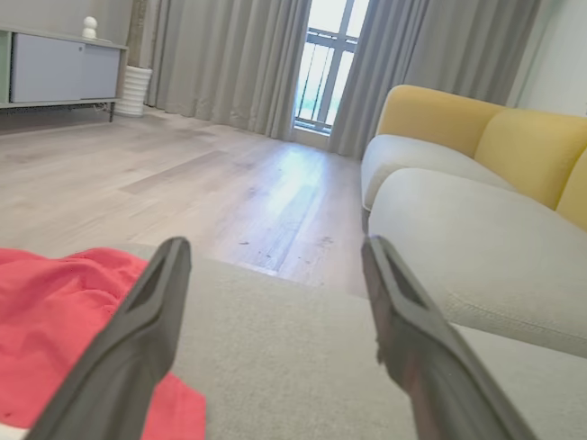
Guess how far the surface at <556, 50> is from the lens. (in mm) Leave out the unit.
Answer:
2748
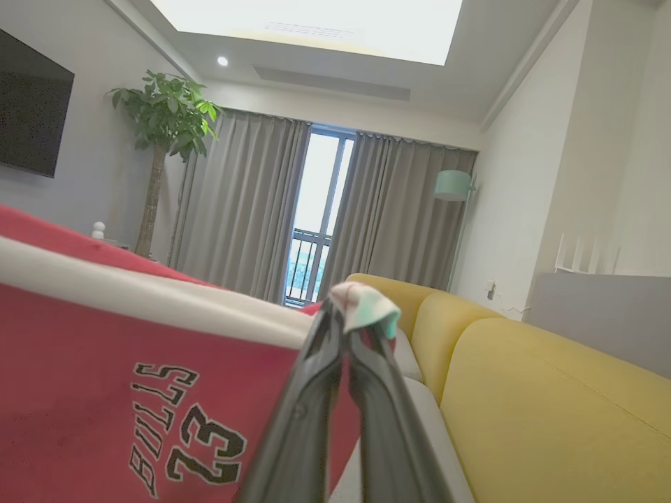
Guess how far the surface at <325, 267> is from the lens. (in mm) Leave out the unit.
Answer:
3559
